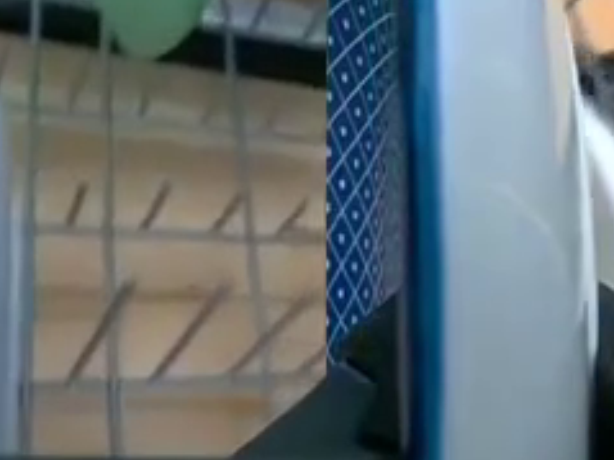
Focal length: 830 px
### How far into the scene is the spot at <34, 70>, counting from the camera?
That's 16.2 inches.

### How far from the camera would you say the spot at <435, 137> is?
Depth: 2.4 inches.

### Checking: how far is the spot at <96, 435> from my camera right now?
I'd estimate 14.6 inches.

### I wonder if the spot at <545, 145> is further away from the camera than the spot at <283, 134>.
no

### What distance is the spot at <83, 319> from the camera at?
It's roughly 15.6 inches from the lens.

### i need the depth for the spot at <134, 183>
Around 17.2 inches.

